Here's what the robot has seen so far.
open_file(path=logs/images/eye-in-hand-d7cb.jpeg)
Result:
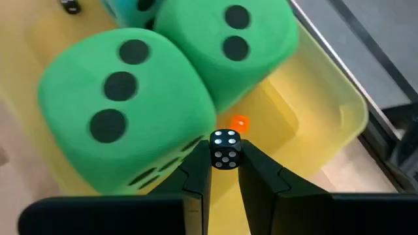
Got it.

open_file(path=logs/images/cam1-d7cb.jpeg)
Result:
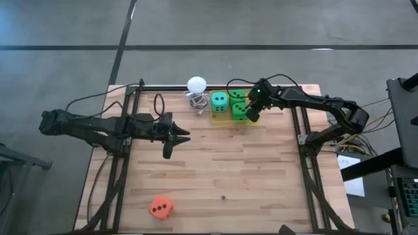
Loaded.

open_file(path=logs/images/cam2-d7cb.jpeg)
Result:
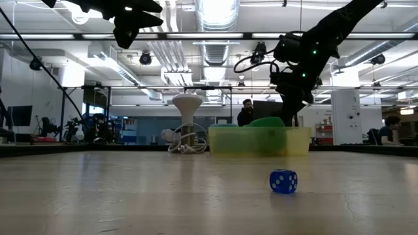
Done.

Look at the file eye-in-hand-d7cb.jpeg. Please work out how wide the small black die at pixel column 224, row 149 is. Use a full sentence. The small black die at pixel column 224, row 149 measures 14 millimetres across.
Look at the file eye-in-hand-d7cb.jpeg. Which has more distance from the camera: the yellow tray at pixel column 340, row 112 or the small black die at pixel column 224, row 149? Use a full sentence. When the small black die at pixel column 224, row 149 and the yellow tray at pixel column 340, row 112 are compared by camera distance, the farther is the yellow tray.
